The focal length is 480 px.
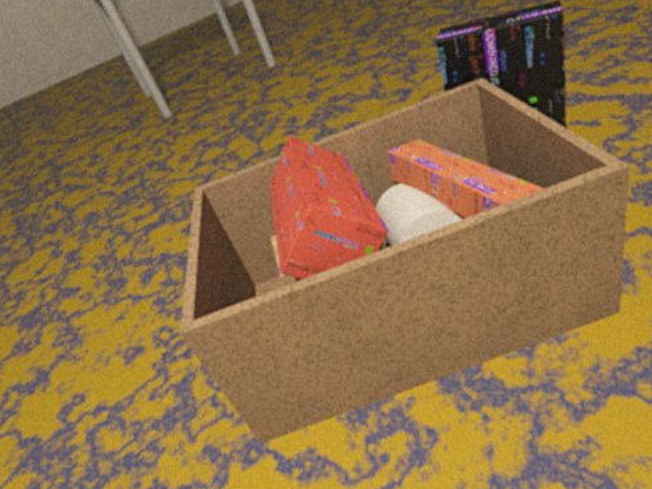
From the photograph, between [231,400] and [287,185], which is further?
[287,185]

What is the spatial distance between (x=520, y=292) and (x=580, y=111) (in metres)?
0.497

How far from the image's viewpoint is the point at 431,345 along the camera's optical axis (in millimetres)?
450

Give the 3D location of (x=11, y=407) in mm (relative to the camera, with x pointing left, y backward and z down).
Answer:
(425, -652, 220)

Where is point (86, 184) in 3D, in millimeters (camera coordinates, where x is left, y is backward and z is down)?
(627, -1253, -156)

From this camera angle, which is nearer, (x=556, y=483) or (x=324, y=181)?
(x=556, y=483)

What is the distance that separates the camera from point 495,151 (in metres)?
0.603

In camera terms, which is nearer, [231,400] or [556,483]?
[556,483]

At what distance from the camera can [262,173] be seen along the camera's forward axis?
0.594 m

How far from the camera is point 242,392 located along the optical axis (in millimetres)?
439

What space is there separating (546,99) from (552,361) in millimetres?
385

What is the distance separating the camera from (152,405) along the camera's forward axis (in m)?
0.572

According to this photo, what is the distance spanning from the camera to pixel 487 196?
0.444 meters

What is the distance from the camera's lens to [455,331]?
44.5 centimetres

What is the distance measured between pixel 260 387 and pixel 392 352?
0.125m

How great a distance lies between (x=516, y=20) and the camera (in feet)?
2.027

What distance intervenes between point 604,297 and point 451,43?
1.267ft
